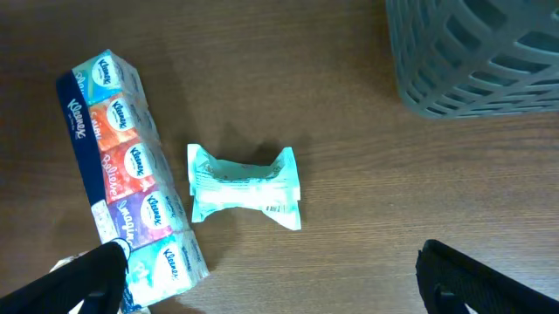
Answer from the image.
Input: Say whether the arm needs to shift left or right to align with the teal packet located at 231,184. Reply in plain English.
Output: Left!
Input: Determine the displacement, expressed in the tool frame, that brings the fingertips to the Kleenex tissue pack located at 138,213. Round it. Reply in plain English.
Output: You'd move 0.14 metres to the left, 0.10 metres down and 0.15 metres forward.
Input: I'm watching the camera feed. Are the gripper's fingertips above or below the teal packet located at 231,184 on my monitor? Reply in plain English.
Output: In the frame, the gripper's fingertips are below the teal packet located at 231,184.
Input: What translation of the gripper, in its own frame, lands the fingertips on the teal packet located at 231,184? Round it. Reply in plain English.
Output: Measured from the fingertips in the tool frame, the teal packet located at 231,184 lies 0.05 metres to the left, 0.07 metres down and 0.16 metres forward.
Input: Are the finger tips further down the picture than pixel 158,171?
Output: Yes.
